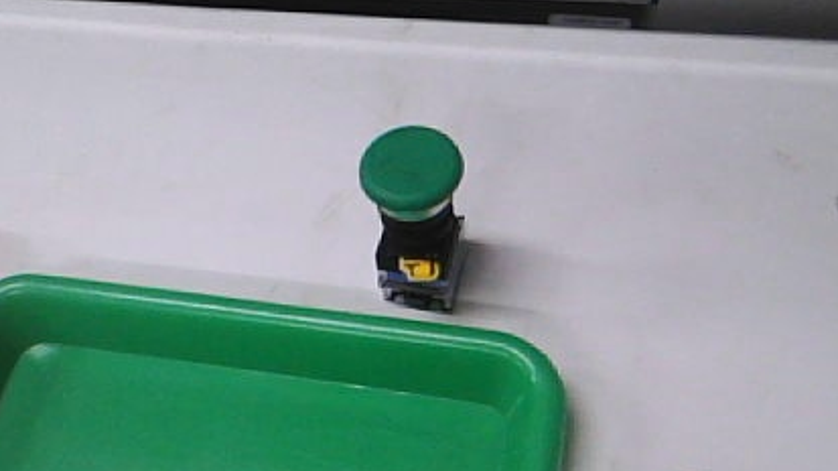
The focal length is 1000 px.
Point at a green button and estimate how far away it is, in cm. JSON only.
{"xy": [410, 167], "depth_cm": 36.2}
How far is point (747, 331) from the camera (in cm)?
39.6
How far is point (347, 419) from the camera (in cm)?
39.6
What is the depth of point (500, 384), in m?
0.380
